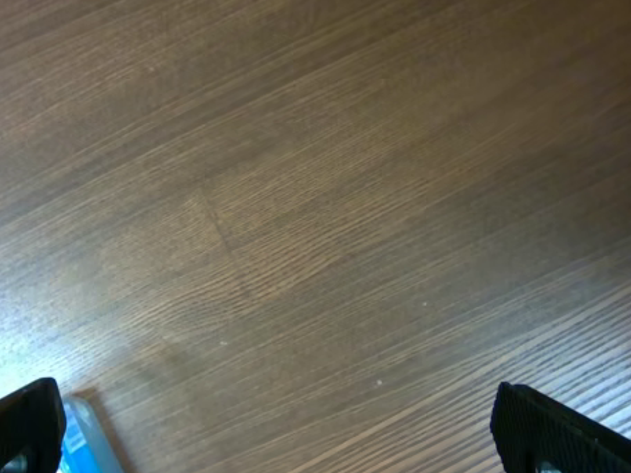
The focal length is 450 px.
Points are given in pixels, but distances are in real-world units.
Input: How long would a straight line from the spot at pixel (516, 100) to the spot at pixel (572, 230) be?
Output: I get 0.107 m.
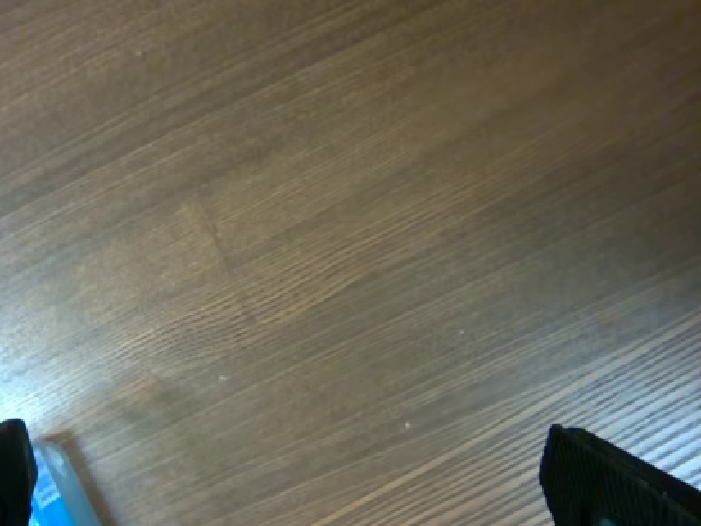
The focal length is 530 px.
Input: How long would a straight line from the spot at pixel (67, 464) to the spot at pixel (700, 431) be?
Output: I get 0.394 m.
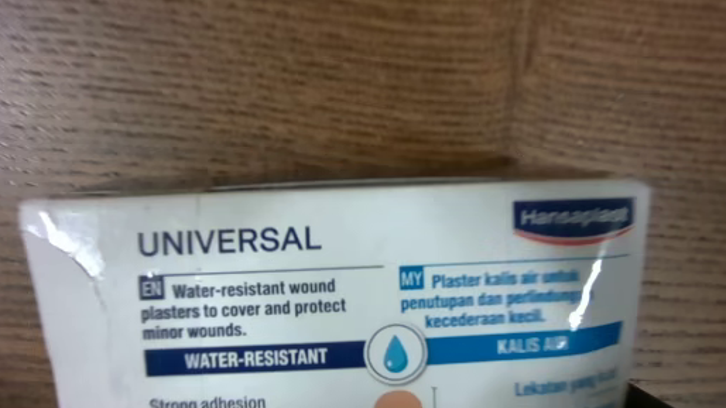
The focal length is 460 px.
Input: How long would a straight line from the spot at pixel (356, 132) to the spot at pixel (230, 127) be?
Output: I get 0.025 m.
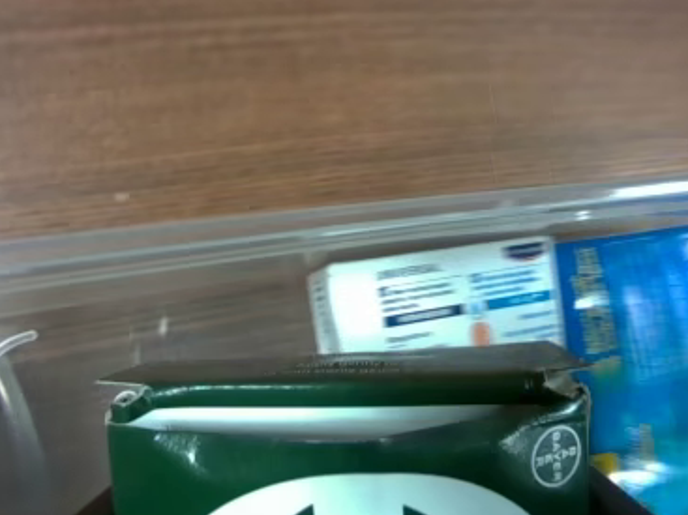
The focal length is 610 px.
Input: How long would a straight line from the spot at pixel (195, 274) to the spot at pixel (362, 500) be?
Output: I get 0.161 m.
